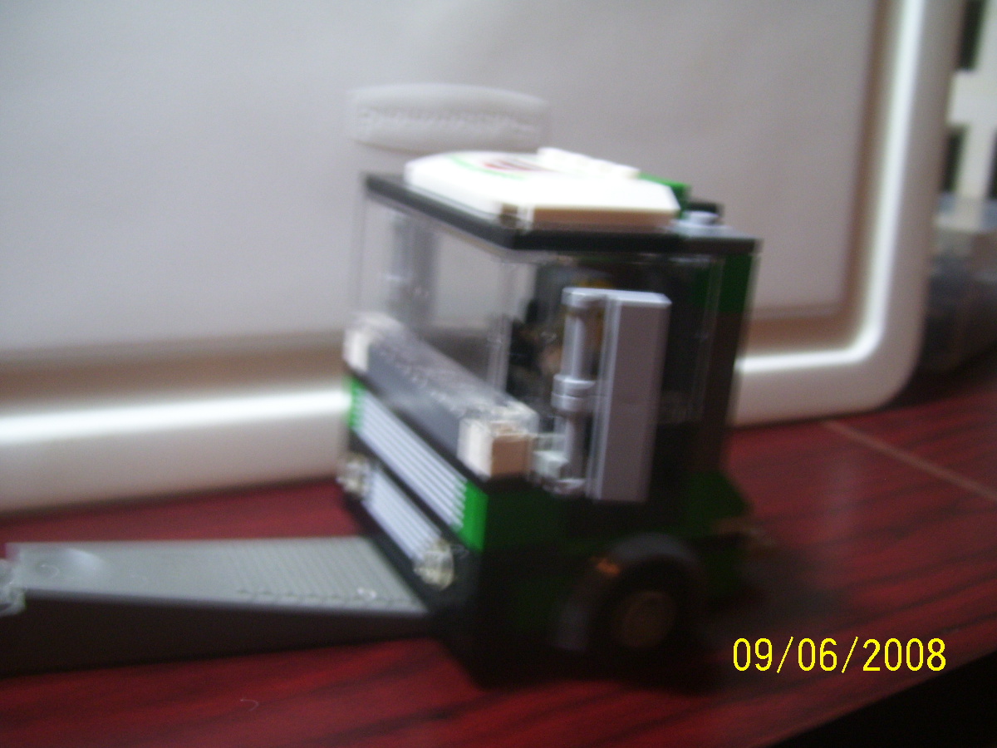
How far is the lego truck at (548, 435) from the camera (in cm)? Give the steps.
Endpoints: (548, 152), (548, 647)
True span ≈ 9.1 cm
Apparent span = 647 − 152 = 495 px
Focal length ≈ 1070 px
Depth = focal length × true span ÷ apparent span = 1070 × 9.1 ÷ 495 = 19.7 cm
